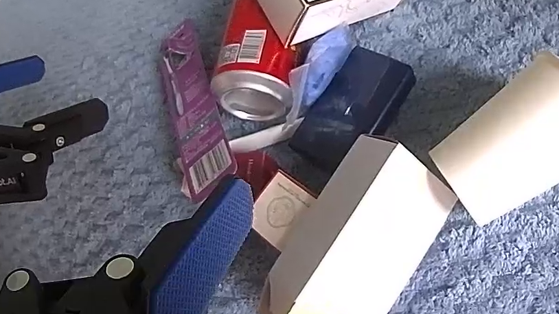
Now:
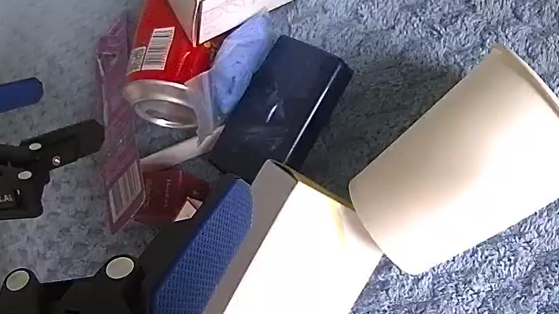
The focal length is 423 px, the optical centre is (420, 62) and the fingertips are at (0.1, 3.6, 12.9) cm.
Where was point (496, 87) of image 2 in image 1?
[542, 79]
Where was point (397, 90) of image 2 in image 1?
[454, 93]
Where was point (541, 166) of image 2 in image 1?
out of view
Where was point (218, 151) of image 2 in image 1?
[296, 139]
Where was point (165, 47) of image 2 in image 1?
[258, 45]
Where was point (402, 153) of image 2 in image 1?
[470, 133]
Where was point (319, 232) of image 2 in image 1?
[408, 193]
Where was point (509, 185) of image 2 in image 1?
[547, 156]
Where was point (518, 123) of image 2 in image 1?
out of view
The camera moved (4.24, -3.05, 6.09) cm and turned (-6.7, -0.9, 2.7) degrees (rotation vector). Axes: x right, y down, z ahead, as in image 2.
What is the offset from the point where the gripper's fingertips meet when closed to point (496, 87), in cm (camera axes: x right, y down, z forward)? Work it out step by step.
Match in image 1: (542, 79)
Lens distortion: small
Without the rotation = (542, 79) rotated by (6.7, 0.9, -2.7) degrees = (549, 23)
Disparity in y = 23 − 87 = -64 px
Pixels from centre = 23 − 62 = -39 px
Depth = (focal length × move down − pixels from centre × move ahead) / disparity = (423 × (-3.05) − (-39) × 6.09) / (-64) = (-1290.15 − (-237.51)) / (-64) = -1052.64 / (-64) = 16.4 cm
Right of the camera = (x − centre x) × depth / focal length = (496 − 420) × 16.4 / 423 = 2.9 cm
Down from the camera = (y − centre y) × depth / focal length = (87 − 62) × 16.4 / 423 = 1.0 cm
From the fingertips = (right, down, depth) − fingertips = (2.9, 1.0, 16.4) − (0.1, 3.6, 12.9) = (2.8, -2.6, 3.5) cm
Would the fingertips close on that exact spot? no
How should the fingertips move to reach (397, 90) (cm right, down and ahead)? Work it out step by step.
Match in image 1: (454, 93)
Lens distortion: small
Without the rotation = (454, 93) rotated by (6.7, 0.9, -2.7) degrees = (461, 42)
Disparity in x = 461 − 397 = 64 px
Pixels from centre = 461 − 420 = 41 px
Depth = (focal length × move right − pixels from centre × move ahead) / disparity = (423 × 4.24 − 41 × 6.09) / 64 = (1793.52 − 249.69) / 64 = 1543.83 / 64 = 24.1 cm
Right of the camera = (x − centre x) × depth / focal length = (397 − 420) × 24.1 / 423 = -1.3 cm
Down from the camera = (y − centre y) × depth / focal length = (90 − 62) × 24.1 / 423 = 1.6 cm
From the fingertips = (right, down, depth) − fingertips = (-1.3, 1.6, 24.1) − (0.1, 3.6, 12.9) = (-1.4, -2.0, 11.2) cm
Would the fingertips close on that exact spot? no
